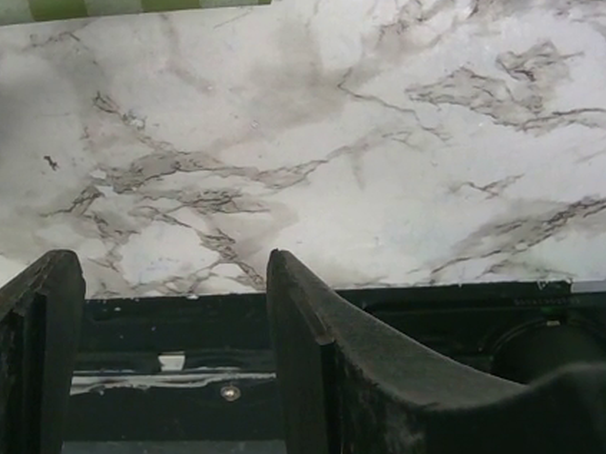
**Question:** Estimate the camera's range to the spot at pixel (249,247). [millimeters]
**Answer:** 347 mm

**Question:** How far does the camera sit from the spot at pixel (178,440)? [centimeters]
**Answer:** 42.7 cm

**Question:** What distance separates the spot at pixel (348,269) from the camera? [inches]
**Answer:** 14.1 in

